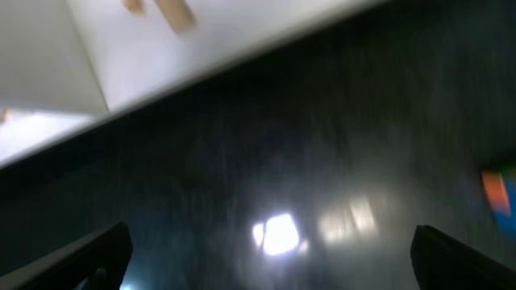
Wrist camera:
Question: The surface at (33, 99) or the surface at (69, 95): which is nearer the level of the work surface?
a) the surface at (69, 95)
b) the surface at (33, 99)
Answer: a

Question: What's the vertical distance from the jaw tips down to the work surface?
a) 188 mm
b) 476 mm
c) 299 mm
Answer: a

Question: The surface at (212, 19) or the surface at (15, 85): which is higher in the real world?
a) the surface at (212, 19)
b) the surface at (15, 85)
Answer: b

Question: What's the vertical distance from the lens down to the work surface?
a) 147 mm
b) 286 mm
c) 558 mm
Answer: b

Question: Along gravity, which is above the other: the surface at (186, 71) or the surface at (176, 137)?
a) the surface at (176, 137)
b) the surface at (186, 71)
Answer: b

